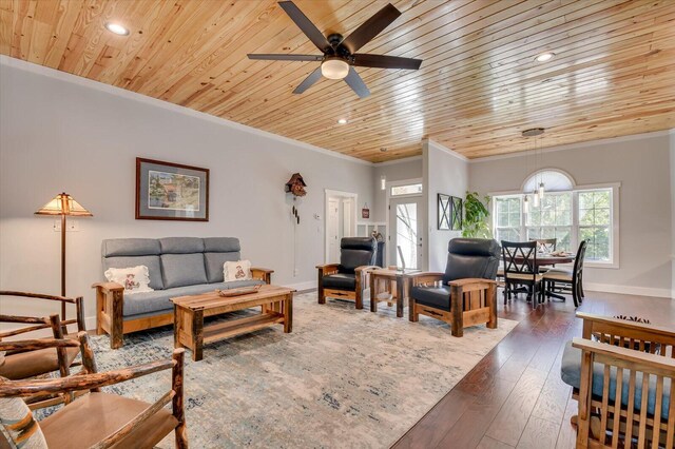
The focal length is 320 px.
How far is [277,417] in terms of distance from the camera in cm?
198

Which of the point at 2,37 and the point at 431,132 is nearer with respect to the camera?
the point at 2,37

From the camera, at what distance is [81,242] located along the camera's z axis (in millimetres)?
3607

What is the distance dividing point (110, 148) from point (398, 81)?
3506mm

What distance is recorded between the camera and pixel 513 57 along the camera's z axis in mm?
3051

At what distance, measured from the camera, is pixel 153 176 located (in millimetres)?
4156

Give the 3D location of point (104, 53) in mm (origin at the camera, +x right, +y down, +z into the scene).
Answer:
(-2234, -1646, 3031)

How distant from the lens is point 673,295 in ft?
17.1

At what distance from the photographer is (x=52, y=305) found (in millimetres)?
3479

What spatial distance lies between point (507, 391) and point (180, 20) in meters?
3.79

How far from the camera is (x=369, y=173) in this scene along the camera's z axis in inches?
305

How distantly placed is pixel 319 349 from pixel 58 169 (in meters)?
3.43

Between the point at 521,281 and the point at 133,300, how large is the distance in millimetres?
5273

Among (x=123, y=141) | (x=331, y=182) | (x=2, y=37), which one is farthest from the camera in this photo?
(x=331, y=182)

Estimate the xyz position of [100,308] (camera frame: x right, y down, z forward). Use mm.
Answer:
(-2569, 910, 3424)

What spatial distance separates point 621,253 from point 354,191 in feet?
16.9

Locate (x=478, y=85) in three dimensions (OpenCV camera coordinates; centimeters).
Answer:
(163, -161, 366)

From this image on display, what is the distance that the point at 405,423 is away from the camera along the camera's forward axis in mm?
1924

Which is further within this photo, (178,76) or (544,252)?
(544,252)

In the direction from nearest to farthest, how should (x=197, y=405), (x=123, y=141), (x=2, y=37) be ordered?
(x=197, y=405) → (x=2, y=37) → (x=123, y=141)

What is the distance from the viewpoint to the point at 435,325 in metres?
3.84

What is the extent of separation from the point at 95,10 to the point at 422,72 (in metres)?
2.92

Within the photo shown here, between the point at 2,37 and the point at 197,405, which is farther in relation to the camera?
the point at 2,37
